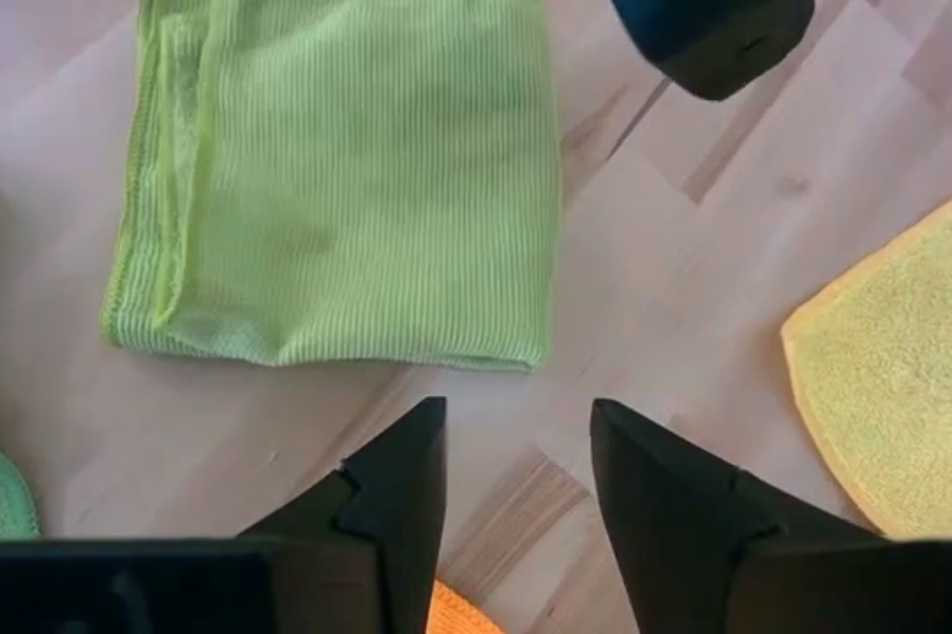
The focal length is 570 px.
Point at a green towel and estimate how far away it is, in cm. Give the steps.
Pixel: (344, 212)
Endpoints: (128, 178), (560, 185)
Apparent size = √((560 - 128)² + (185 - 178)²) = 432 px
Physical size ≈ 16.0 cm
Distance from the camera = focal length × physical size / apparent size = 570 × 16.0 / 432 = 21.1 cm
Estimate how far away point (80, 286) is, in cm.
19.5
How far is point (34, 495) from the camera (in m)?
0.184
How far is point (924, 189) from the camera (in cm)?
27.8
